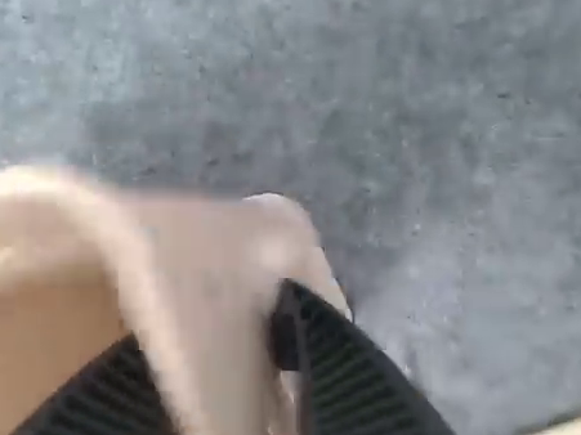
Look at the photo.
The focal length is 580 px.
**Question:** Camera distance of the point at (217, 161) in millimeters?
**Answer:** Roughly 228 mm.

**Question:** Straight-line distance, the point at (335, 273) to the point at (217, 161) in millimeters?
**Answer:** I'd say 64 mm.

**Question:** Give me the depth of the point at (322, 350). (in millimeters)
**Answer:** I'd estimate 108 mm.

